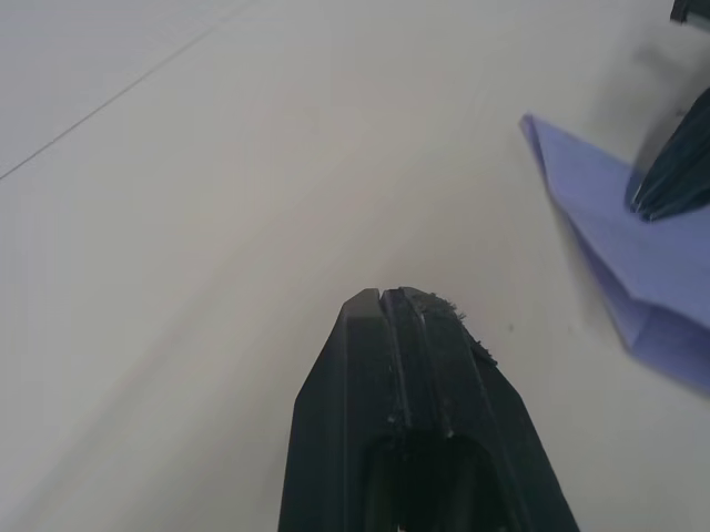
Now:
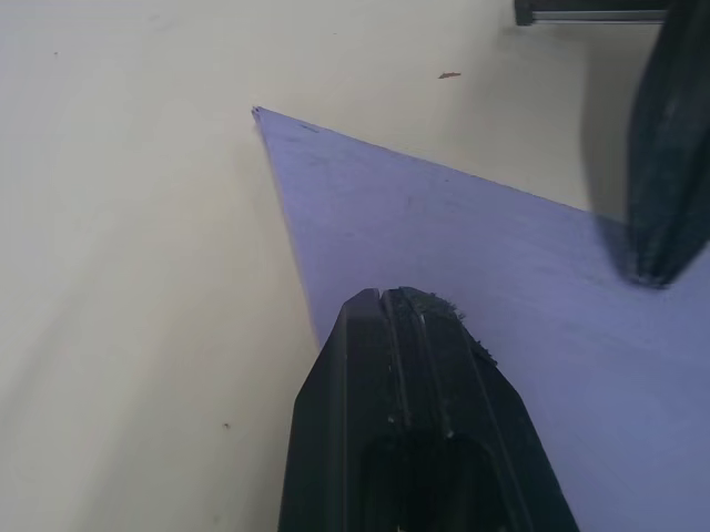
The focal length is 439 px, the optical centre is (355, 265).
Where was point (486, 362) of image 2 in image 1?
on the gripper
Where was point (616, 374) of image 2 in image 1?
out of view
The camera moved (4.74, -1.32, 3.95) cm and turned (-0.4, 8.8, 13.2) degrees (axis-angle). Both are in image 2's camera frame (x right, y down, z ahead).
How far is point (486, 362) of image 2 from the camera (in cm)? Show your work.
Match in image 1: it moves with the camera, so can't triangulate
Estimated depth ~ 6.9 cm
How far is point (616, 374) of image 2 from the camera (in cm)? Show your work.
Match in image 1: out of view, so can't triangulate
Estimated depth ~ 9.2 cm
